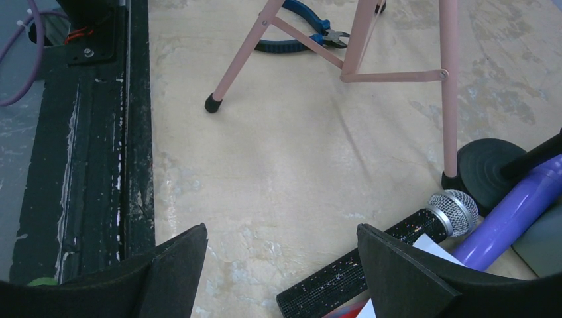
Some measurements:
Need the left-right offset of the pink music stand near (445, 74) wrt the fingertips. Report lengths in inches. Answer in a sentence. Laterally, the pink music stand lies away from the gripper tips by 6.0 inches right.
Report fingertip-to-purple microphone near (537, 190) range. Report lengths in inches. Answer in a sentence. Distance from the claw tips to the purple microphone is estimated at 12.1 inches.
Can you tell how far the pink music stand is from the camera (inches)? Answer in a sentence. Along the camera's viewing axis, the pink music stand is 10.4 inches out.
